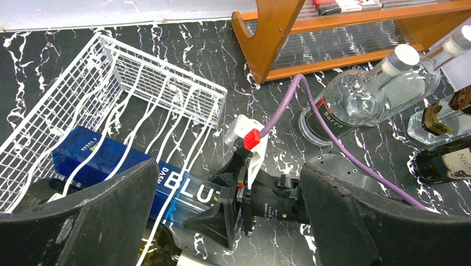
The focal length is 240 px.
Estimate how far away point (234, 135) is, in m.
0.262
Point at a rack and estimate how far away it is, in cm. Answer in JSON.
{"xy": [414, 24], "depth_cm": 63.5}
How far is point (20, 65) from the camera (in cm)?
45.2
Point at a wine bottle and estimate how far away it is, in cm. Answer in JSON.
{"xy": [442, 163], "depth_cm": 45.5}
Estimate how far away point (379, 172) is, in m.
0.497
